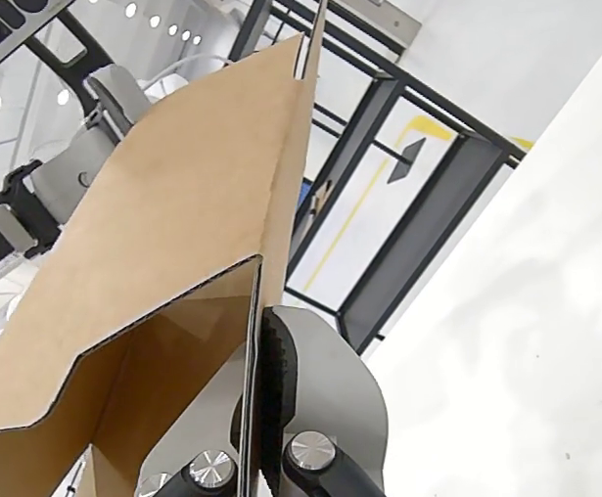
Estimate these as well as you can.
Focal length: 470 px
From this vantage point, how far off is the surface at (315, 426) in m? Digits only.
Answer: 0.091
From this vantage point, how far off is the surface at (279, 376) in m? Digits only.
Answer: 0.107
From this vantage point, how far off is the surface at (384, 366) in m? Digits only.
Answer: 0.614
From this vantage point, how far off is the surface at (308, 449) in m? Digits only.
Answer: 0.080
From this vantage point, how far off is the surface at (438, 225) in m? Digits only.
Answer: 1.399
